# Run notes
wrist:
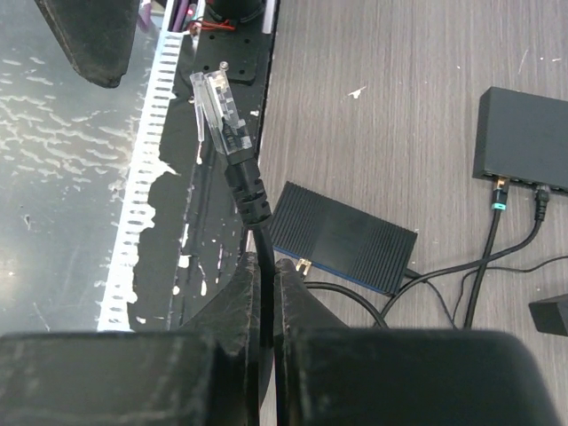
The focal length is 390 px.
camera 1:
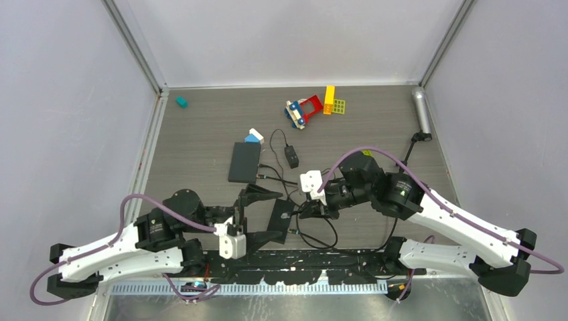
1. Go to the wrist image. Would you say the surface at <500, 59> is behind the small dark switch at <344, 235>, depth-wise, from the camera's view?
Yep.
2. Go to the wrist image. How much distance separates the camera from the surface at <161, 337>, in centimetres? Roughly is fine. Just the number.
3
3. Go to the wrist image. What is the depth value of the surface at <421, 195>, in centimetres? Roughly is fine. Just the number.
41
